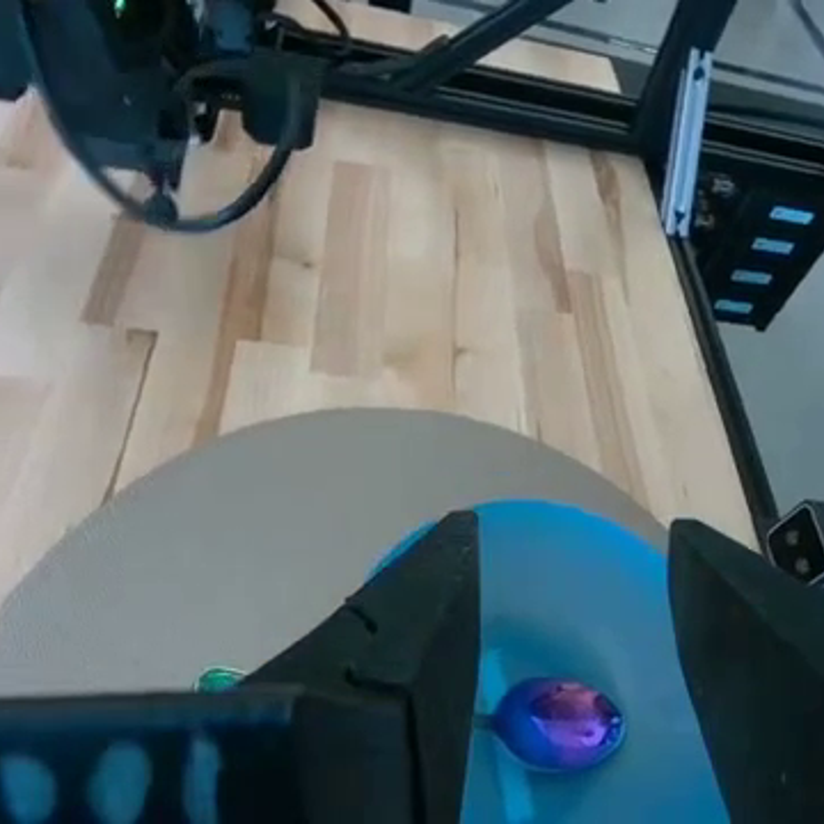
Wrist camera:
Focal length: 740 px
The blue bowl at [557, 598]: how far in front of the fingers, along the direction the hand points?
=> I'd say 0.219m.
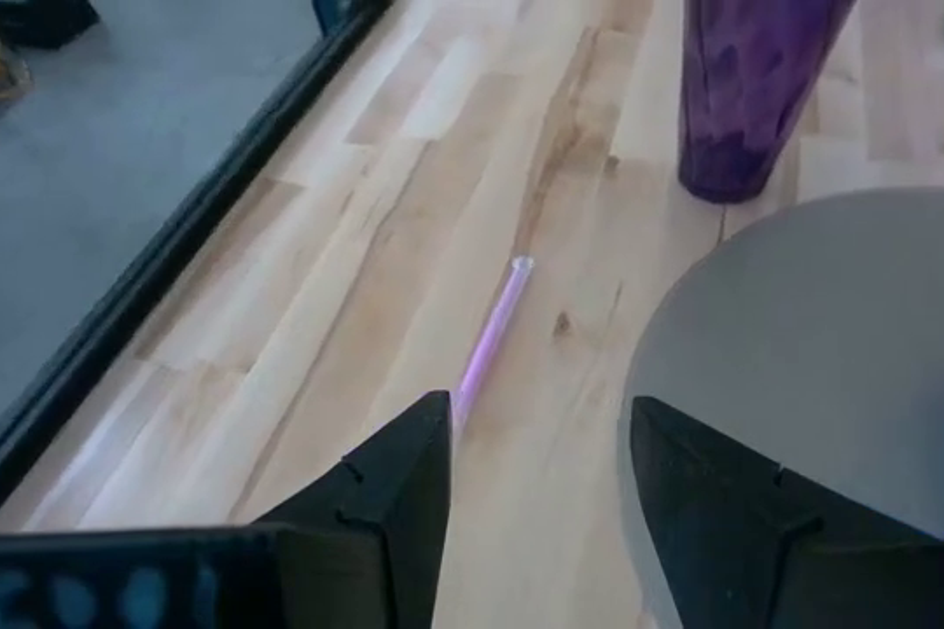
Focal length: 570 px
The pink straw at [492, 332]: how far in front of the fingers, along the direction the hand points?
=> I'd say 0.222m.
